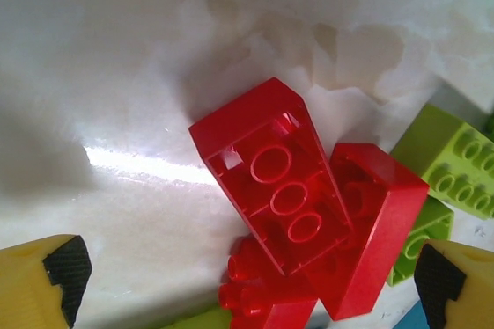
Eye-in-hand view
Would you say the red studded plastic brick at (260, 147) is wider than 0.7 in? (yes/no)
yes
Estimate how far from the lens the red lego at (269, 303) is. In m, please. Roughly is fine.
0.12
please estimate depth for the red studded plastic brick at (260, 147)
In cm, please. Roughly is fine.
10
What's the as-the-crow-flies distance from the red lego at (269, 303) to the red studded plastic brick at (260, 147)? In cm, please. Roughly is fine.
6
